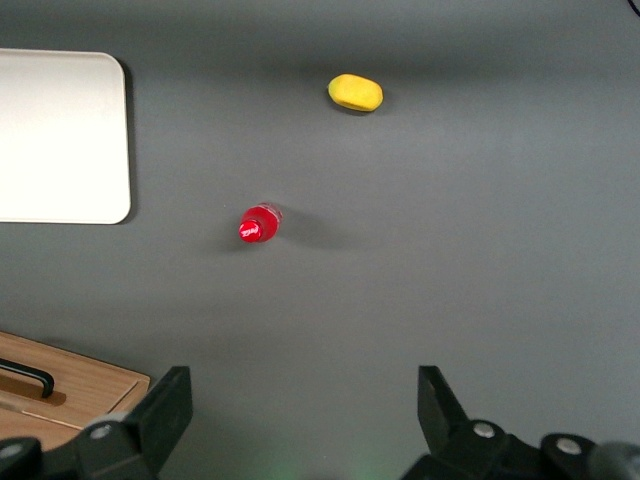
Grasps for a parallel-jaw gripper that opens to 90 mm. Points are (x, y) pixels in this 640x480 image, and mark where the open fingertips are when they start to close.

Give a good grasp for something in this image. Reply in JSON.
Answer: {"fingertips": [[242, 210], [271, 242]]}

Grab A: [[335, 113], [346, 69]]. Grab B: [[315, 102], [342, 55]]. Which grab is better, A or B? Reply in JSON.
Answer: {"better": "A", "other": "slips"}

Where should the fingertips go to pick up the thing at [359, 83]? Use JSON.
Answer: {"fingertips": [[349, 115], [359, 75]]}

